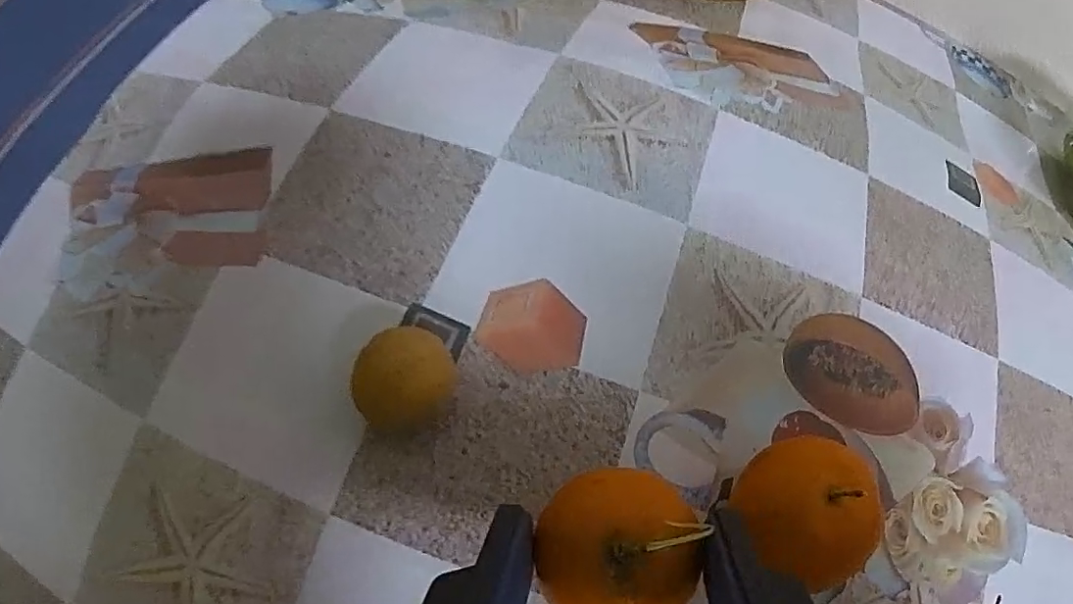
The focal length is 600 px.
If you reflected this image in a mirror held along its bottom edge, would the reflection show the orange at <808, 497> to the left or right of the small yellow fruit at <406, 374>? right
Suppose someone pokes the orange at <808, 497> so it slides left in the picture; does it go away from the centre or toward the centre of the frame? toward the centre
